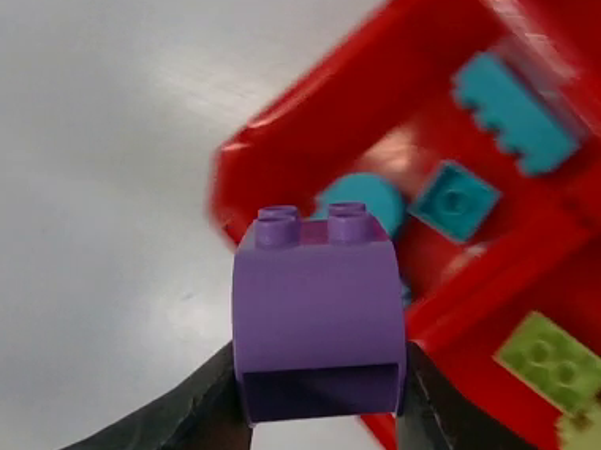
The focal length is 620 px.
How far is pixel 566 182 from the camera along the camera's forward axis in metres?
0.298

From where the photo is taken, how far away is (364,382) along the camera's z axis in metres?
0.121

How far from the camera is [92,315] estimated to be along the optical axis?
40.0 cm

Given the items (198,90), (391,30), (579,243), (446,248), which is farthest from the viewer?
(198,90)

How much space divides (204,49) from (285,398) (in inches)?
11.56

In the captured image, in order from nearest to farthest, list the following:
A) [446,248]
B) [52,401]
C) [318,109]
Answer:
[318,109] → [446,248] → [52,401]

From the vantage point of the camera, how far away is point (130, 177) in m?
0.392

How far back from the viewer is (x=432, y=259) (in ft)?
1.059

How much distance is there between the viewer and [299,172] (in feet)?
1.113

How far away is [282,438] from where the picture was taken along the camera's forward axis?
357 millimetres

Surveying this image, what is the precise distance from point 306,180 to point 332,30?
0.084m

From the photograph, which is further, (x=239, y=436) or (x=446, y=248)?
(x=446, y=248)

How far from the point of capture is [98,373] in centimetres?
39.8

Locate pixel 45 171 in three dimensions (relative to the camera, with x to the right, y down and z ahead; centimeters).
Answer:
(-16.2, -3.4, 41.3)

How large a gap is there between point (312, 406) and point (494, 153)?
23.0 centimetres

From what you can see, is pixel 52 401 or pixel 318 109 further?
pixel 52 401

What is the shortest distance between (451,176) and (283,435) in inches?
6.95

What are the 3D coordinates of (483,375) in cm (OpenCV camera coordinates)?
(9.7, 7.9, 31.8)

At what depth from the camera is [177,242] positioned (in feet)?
1.249

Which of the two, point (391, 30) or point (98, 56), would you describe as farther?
point (98, 56)

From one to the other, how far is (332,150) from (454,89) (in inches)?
2.82

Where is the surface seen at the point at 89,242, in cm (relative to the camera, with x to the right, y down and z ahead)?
(-13.2, 1.2, 40.2)

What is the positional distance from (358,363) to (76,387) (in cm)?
33.6
